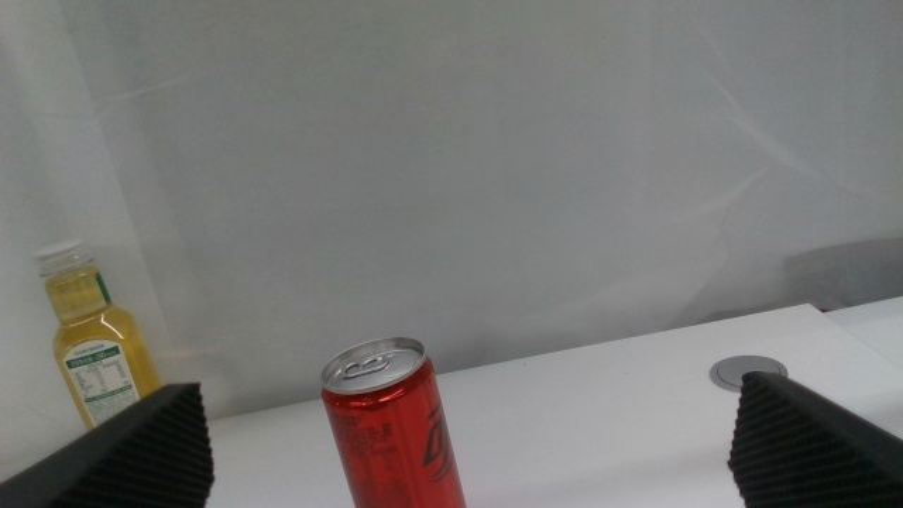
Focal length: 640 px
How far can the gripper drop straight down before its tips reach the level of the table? 213 mm
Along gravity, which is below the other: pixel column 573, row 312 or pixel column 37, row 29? pixel column 573, row 312
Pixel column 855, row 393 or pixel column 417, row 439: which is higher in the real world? pixel column 417, row 439
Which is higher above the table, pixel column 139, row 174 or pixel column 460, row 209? pixel column 139, row 174
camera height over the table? 277 mm
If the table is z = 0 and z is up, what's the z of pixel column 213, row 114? 281 mm
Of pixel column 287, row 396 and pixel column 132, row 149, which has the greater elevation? pixel column 132, row 149
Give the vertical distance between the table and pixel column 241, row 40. 335 mm
